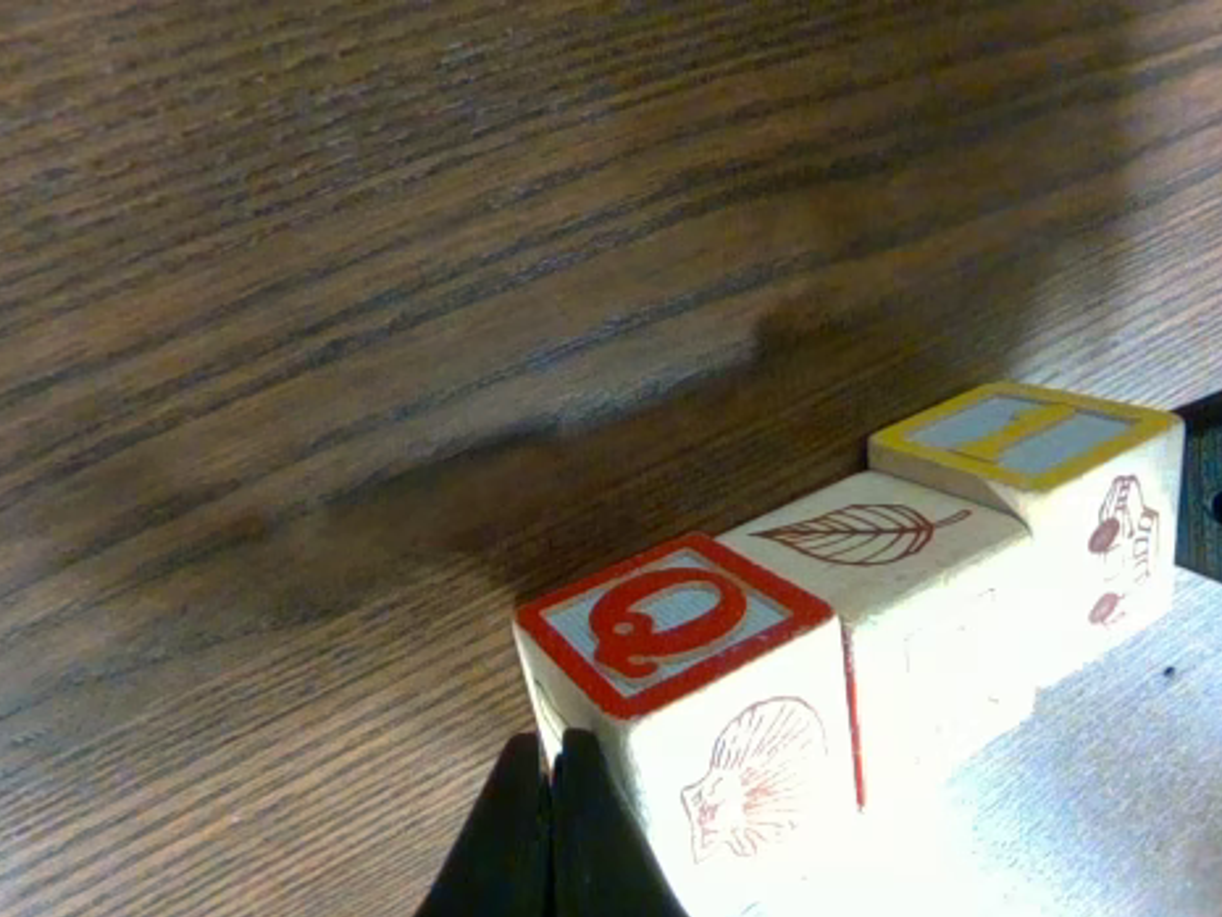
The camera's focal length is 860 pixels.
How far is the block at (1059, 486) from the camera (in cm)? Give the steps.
Actual size ≈ 4.1 cm
Opposite edges: (981, 386), (1159, 613)
Apparent size = √((1159 - 981)² + (613 - 386)²) = 288 px
Depth = focal length · actual size / apparent size = 860 · 4.1 / 288 = 12.2 cm
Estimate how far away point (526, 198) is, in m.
0.099
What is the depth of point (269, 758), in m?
0.101
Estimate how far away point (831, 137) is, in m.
0.114
